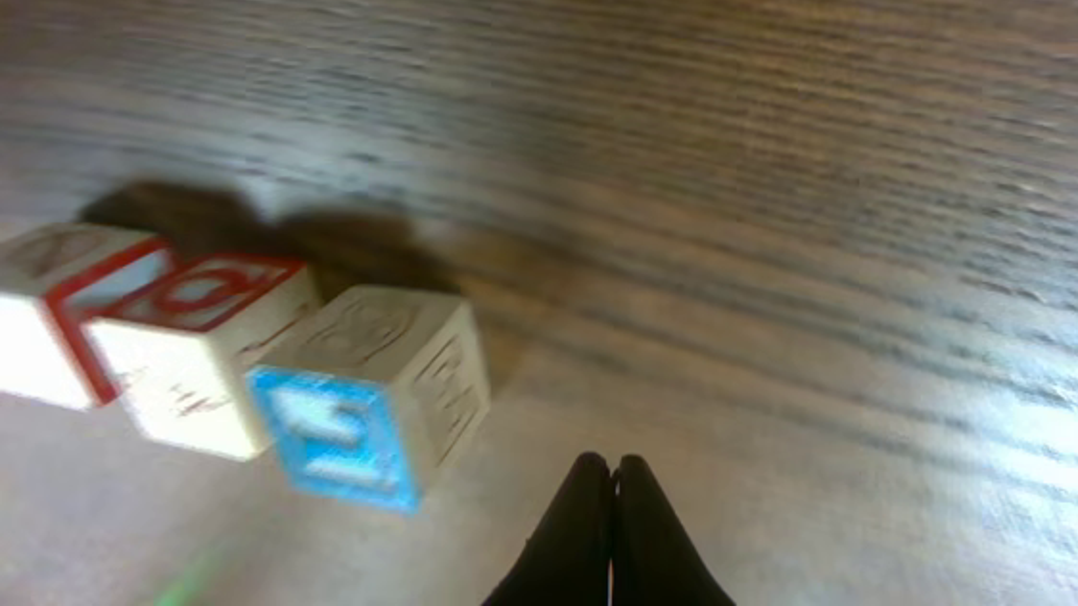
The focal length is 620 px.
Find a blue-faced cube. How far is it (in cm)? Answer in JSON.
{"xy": [369, 386], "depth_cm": 10.7}
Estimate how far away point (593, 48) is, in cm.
9.7
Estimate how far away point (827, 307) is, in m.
0.106
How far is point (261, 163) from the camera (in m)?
0.128
